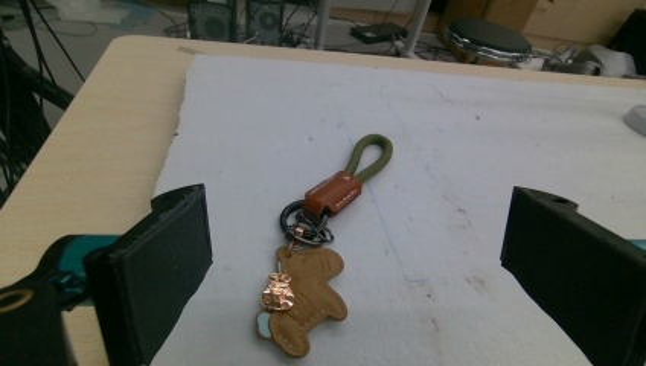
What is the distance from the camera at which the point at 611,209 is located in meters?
0.258

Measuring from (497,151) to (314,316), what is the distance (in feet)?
0.748

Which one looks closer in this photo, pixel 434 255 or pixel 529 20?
pixel 434 255

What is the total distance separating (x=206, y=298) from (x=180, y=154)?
0.108m

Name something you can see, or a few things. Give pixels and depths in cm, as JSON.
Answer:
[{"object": "white mat", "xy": [471, 151], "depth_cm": 28.5}, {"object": "keychain", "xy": [313, 288], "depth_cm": 16.4}]

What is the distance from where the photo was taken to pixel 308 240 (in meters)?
0.180

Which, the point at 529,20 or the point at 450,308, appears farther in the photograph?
the point at 529,20

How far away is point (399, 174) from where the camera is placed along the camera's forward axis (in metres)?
0.247

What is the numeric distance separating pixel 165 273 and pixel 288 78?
0.281m

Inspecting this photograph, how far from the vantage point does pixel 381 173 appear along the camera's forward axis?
0.801 ft

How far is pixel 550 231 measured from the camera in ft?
0.269

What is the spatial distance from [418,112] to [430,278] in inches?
7.22

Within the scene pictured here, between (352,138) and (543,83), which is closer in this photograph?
(352,138)

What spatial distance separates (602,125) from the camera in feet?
1.200

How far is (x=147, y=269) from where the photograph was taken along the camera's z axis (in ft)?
0.214

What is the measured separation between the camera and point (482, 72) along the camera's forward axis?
0.462 metres

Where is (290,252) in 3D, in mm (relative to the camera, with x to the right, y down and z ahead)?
(-18, 37, 177)

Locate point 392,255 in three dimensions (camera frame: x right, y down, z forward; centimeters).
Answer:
(4.0, 4.2, 19.3)
